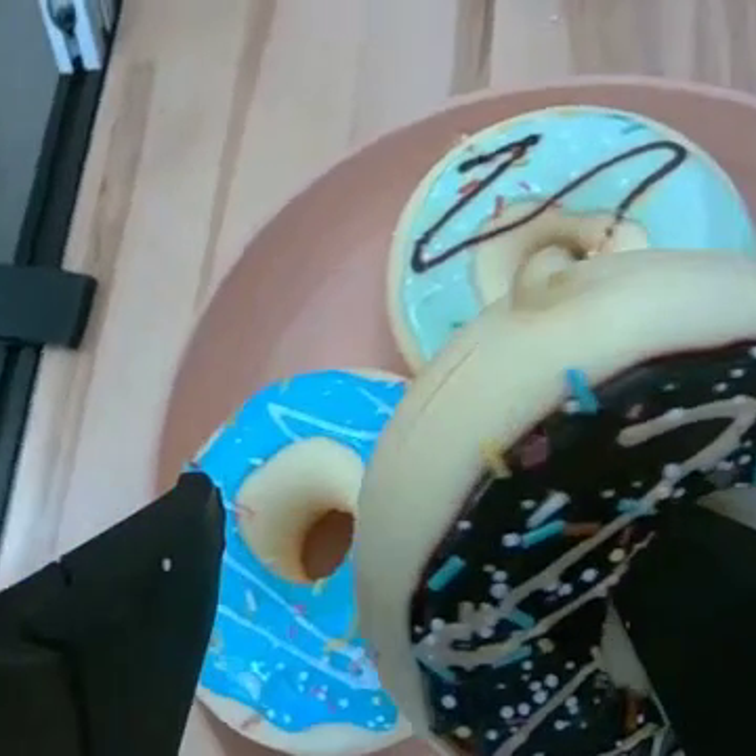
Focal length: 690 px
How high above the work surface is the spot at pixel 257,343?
19 millimetres
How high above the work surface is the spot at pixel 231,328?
22 millimetres
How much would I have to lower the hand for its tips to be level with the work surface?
53 millimetres
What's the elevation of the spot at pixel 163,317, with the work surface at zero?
0 millimetres
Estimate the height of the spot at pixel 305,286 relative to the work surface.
18 millimetres
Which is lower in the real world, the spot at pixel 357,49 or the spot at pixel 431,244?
the spot at pixel 357,49
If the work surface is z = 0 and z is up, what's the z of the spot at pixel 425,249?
34 millimetres
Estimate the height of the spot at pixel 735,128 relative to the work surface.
18 millimetres
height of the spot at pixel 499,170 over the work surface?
36 millimetres
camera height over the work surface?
162 millimetres
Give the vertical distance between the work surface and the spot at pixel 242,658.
40 millimetres
